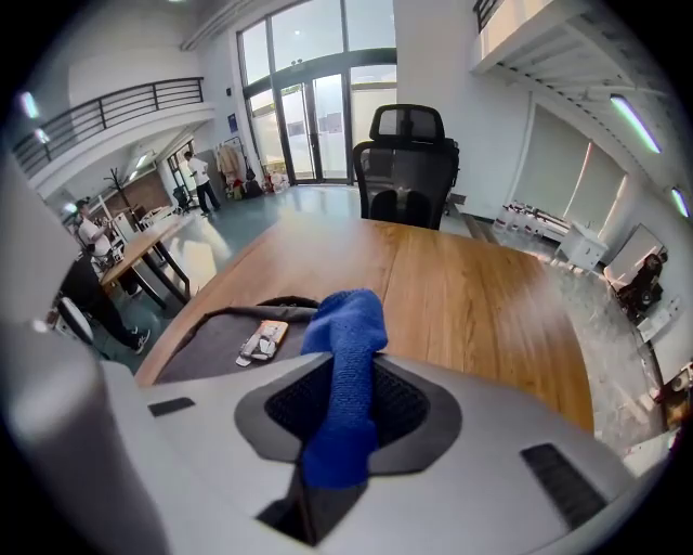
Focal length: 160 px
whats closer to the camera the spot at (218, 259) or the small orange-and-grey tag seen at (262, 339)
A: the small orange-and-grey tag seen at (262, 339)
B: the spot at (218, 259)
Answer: A
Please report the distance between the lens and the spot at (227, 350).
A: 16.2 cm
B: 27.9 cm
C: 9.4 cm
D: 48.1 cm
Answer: A
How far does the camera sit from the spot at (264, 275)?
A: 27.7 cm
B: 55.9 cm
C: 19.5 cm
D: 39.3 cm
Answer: D
